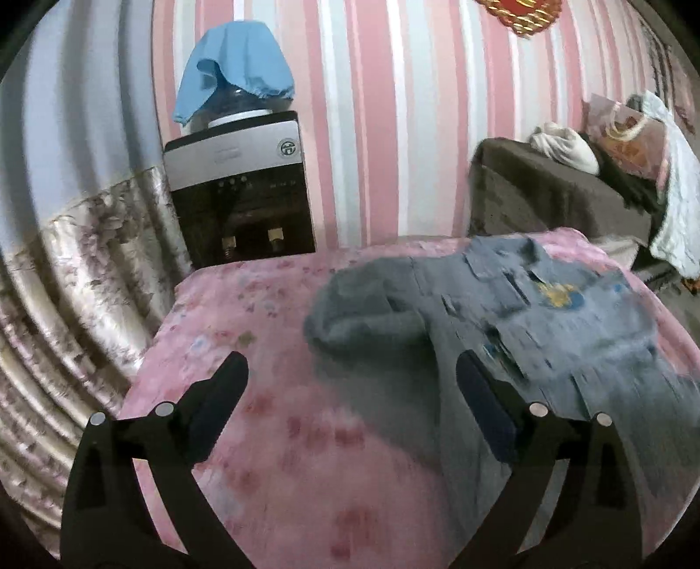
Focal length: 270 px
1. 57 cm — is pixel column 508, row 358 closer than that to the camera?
yes
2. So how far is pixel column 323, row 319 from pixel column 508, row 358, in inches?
8.3 in
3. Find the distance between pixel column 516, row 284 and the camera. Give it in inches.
14.9 in
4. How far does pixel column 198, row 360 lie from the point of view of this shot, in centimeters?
31.8 cm
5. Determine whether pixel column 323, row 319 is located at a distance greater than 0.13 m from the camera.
yes
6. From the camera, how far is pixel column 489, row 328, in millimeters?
306 mm
